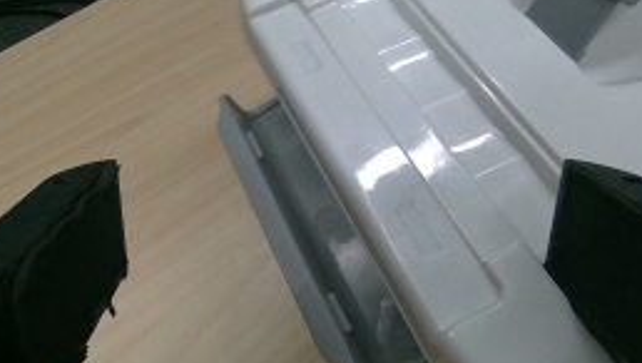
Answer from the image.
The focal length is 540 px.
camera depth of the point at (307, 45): 14.3 centimeters
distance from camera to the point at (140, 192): 27.6 centimeters
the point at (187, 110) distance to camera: 30.1 centimeters
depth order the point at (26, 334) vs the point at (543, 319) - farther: The point at (543, 319)
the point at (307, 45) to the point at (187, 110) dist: 17.3 centimeters
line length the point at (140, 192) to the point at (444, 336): 21.7 centimeters
